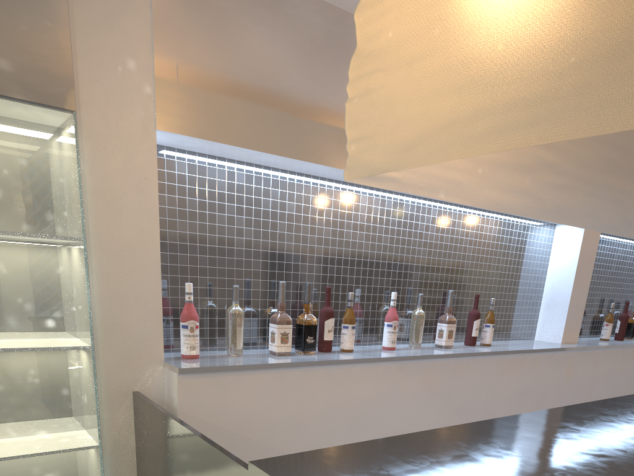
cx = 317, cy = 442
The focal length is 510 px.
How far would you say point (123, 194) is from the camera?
3.41 feet

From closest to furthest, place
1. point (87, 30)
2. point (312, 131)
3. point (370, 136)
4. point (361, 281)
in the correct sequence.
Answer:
point (370, 136), point (87, 30), point (312, 131), point (361, 281)

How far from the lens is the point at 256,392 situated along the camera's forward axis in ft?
4.13

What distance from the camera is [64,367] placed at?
106 centimetres

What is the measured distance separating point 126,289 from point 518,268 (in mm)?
1588

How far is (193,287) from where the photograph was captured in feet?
4.28

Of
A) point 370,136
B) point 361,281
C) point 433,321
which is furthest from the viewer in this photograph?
point 433,321

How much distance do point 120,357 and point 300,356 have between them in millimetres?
474

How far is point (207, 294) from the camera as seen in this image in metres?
1.33

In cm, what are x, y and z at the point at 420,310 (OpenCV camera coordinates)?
(34, -43, 167)

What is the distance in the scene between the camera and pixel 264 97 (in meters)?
1.14

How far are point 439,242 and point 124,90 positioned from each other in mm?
1106

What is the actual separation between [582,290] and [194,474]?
76.3 inches

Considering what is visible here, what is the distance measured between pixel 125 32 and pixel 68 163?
27 centimetres

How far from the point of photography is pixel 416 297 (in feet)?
5.79

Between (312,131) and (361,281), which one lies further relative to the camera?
(361,281)

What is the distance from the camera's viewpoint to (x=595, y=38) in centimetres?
40

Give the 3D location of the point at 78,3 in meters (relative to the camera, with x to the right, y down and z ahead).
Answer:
(-0.43, -0.79, 0.91)

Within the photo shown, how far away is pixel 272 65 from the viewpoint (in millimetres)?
1133

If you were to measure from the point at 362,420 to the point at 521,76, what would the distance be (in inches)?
42.4

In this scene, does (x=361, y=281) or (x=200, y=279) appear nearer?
(x=200, y=279)

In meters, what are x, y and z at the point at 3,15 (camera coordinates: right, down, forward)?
(-0.52, -0.71, 0.85)

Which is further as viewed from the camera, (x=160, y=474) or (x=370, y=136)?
(x=160, y=474)
